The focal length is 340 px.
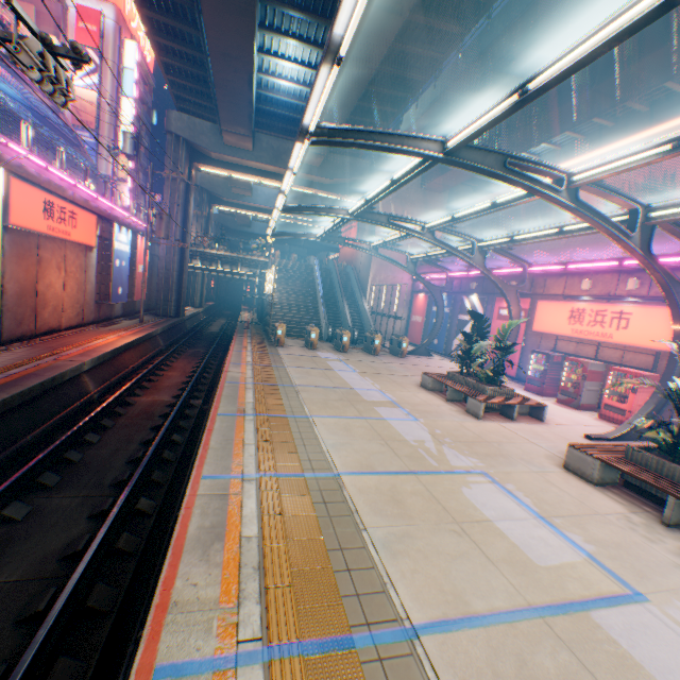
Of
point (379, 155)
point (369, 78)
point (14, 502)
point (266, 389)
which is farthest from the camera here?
point (379, 155)

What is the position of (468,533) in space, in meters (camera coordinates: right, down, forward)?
(1.90, 2.88, 5.05)

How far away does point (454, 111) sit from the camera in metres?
20.6

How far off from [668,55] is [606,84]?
2113 mm

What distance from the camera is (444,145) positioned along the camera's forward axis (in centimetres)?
775

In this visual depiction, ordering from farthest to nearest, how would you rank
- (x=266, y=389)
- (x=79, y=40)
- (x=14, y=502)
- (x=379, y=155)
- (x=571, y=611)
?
(x=79, y=40), (x=379, y=155), (x=266, y=389), (x=14, y=502), (x=571, y=611)

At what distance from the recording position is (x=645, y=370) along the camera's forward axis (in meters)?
12.6

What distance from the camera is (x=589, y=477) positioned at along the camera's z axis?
7.33 m

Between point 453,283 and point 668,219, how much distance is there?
16.3 meters

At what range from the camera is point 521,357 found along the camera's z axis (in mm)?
18391

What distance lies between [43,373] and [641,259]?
57.6ft

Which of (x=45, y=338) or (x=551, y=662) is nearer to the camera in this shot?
(x=551, y=662)

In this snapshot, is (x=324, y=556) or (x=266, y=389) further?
(x=266, y=389)

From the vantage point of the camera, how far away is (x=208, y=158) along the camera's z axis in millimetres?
27406

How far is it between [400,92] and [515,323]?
15.9 meters

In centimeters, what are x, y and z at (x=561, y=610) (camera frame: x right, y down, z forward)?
(254, 311, 390)

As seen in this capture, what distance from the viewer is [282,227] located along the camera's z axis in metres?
57.3

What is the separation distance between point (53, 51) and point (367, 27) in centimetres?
1297

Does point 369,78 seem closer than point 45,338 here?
No

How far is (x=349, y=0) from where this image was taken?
381 centimetres

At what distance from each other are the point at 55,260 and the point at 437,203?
92.7 ft

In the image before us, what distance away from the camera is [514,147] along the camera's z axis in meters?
20.9

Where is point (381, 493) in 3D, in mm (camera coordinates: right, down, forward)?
(720, 2634, 5832)
